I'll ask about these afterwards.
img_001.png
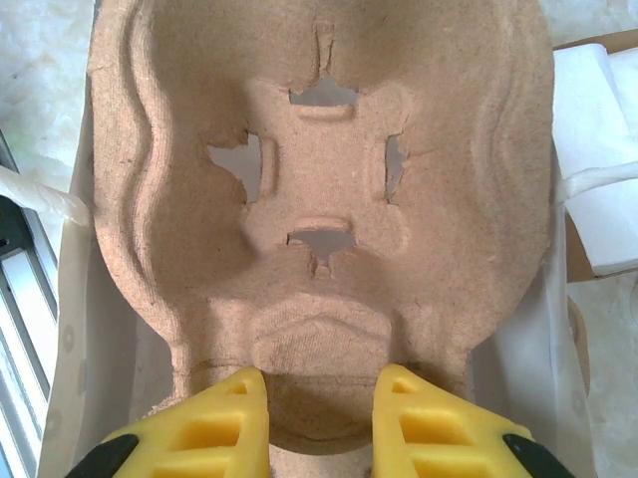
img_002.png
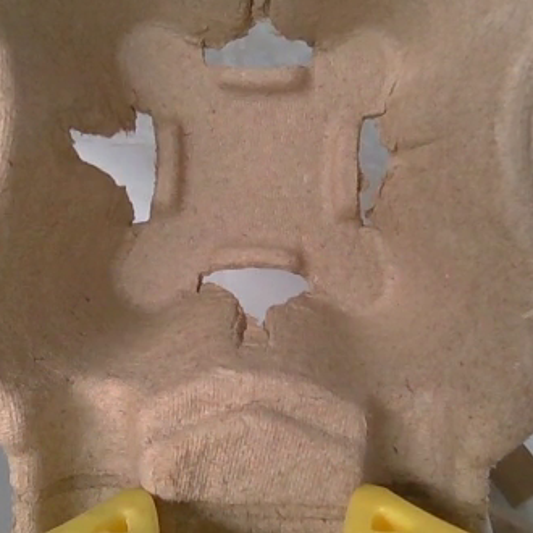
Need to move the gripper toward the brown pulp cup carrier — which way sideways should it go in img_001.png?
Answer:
right
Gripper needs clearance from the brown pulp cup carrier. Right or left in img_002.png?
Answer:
left
